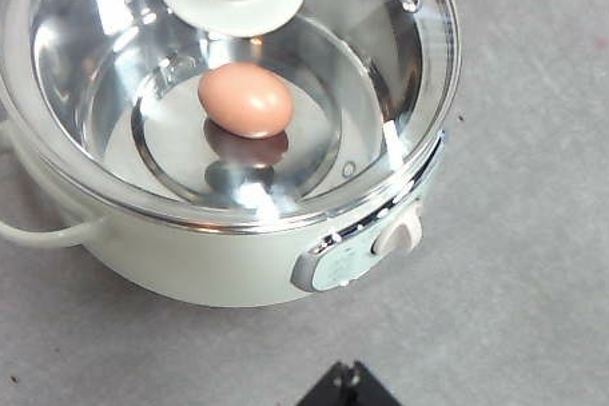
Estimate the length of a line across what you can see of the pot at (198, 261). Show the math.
Actual span: about 21.9 cm
Opposite edges: (0, 122), (442, 122)
Span in pixels = 442 - 0 = 442 px
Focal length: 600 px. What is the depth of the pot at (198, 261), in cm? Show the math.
Depth = focal length * actual span / span in pixels = 600 * 21.9 / 442 = 29.7 cm
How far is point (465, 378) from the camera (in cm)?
40.9
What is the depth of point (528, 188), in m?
0.467
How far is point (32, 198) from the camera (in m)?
0.413
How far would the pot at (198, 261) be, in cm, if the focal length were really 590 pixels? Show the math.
Depth = focal length * actual span / span in pixels = 590 * 21.9 / 442 = 29.2 cm
